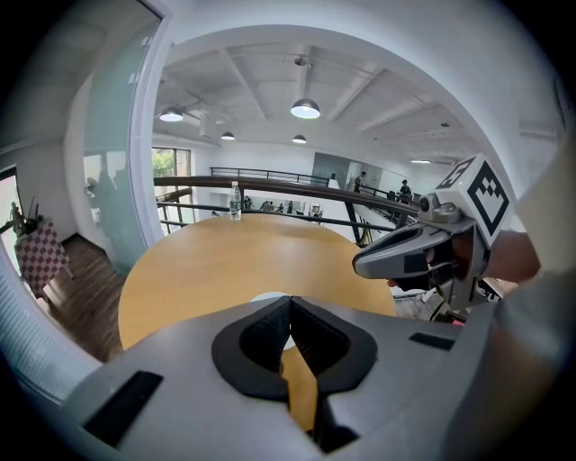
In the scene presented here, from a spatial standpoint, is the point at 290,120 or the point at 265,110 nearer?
the point at 265,110

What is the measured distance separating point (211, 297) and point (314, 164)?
6972mm

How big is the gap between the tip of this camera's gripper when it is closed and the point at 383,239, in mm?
132

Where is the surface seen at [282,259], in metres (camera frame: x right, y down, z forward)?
(-0.021, 0.115, 0.503)

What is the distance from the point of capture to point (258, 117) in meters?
4.850

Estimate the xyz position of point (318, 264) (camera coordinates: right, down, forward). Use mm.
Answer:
(116, 133, 501)

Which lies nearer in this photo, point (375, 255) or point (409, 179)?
point (375, 255)

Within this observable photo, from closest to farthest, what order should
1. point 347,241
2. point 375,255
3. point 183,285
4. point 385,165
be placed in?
point 375,255 → point 183,285 → point 347,241 → point 385,165

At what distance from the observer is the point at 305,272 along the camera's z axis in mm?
452

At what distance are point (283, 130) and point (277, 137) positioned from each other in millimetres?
433

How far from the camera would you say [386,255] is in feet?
0.386

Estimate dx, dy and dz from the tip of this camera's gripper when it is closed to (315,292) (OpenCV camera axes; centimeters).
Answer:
(7.4, 13.3, 26.7)

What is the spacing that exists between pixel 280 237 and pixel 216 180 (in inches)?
24.99

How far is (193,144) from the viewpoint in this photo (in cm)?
440.5

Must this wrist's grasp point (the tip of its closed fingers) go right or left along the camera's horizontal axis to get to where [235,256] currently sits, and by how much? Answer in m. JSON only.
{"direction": "left", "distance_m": 0.204}

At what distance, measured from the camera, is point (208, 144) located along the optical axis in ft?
16.248

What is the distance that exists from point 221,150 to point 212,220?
6877mm

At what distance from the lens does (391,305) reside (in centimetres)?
33.5

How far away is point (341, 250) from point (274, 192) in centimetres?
57.1

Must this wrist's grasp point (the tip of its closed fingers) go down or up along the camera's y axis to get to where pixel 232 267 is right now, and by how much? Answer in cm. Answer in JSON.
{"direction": "down", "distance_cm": 7.5}

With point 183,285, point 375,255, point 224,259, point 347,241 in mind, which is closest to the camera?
point 375,255

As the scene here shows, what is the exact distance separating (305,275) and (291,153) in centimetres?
663.6

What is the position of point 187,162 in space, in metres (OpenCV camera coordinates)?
(-4.473, -2.998, 4.898)

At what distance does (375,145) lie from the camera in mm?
5388

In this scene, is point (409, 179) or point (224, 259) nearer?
point (224, 259)

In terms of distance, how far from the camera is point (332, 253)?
22.81 inches

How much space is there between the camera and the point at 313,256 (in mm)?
547
